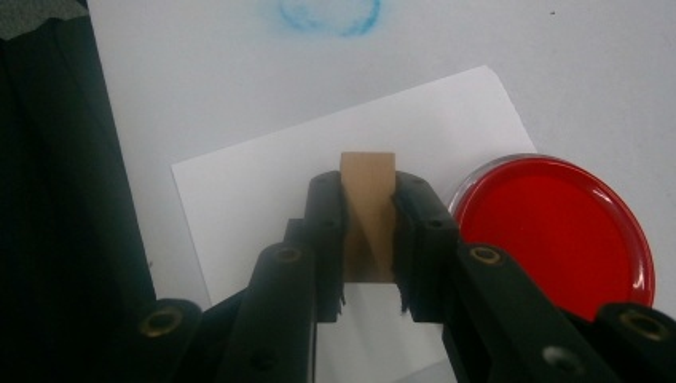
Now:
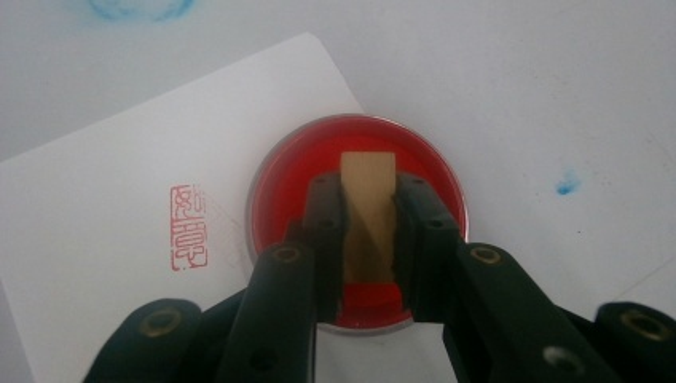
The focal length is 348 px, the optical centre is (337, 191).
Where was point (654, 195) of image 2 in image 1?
out of view
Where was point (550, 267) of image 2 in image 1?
out of view
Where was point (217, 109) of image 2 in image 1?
[400, 130]
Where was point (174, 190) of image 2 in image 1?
hidden
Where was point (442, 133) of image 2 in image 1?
[611, 182]
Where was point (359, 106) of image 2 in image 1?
[532, 144]
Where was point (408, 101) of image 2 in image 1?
[579, 146]
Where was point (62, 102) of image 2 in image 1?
[256, 105]
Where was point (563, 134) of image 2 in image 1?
out of view
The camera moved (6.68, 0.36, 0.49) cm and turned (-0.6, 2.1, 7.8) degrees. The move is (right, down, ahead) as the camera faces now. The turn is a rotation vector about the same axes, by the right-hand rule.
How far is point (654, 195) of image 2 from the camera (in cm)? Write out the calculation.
Match in image 1: out of view, so can't triangulate
Depth ≈ 14.9 cm
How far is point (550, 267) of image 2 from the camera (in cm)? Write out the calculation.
Match in image 1: out of view, so can't triangulate
Depth ≈ 13.7 cm
